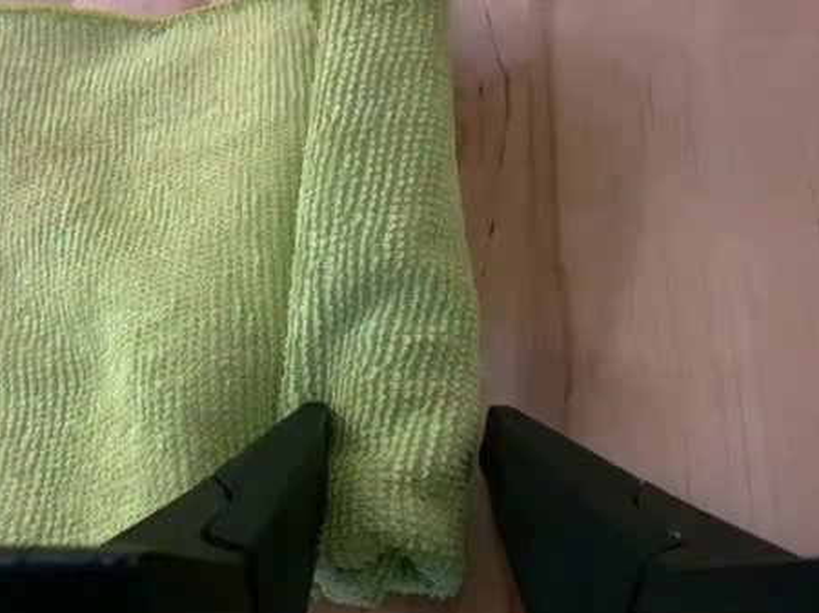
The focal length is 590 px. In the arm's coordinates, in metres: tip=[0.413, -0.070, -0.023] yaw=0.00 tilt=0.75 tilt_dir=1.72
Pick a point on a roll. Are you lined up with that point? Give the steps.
Roll: at (388, 393)
Going straight down, the gripper lands at: (419, 435)
Error right in the image ≈ -0.004 m
Error up in the image ≈ 0.003 m
Image right, in the arm's axes = (cos(yaw), sin(yaw)) = (cos(0.00), sin(0.00)) = (1.000, 0.000)
Image up, in the arm's axes = (-sin(yaw), cos(yaw)) = (0.000, 1.000)
Move = error right · image right + error up · image up = -0.004 · (1.000, 0.000) + 0.003 · (0.000, 1.000) = (-0.004, 0.003) m
Target = tip + move = (0.413, -0.070) + (-0.004, 0.003) = (0.409, -0.067) m
Length of the move = √((-0.004)² + 0.003²) = 0.005 m
Lined up (within 0.02 m)? 0.005 < 0.02, so yes
